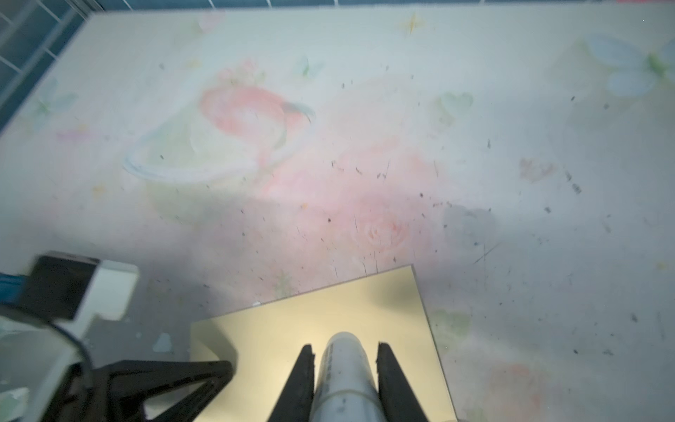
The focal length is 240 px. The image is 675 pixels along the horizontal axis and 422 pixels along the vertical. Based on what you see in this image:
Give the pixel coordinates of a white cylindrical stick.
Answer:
(343, 368)

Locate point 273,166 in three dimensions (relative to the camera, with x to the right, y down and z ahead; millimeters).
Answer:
(-82, -61, 282)

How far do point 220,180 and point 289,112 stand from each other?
11.7 cm

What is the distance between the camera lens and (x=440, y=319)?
7.85 inches

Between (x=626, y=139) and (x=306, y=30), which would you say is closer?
(x=626, y=139)

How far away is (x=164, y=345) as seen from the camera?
23.5 cm

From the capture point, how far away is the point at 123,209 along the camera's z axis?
303 millimetres

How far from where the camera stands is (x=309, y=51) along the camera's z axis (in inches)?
13.23

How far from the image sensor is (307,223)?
0.250 meters

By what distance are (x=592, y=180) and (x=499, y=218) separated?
8.8cm

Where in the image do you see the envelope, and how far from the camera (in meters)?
(291,329), 0.218 meters

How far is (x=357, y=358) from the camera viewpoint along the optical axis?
0.085 m

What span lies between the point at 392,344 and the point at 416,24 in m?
0.365

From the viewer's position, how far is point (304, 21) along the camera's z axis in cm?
36.0

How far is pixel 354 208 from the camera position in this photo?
0.246 m

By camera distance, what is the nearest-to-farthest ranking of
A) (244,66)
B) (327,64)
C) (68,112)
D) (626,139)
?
(626,139), (327,64), (244,66), (68,112)

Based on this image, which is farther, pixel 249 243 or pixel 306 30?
pixel 306 30

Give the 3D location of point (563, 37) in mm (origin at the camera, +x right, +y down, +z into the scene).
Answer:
(246, -194, 267)

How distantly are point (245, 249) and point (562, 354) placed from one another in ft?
0.936
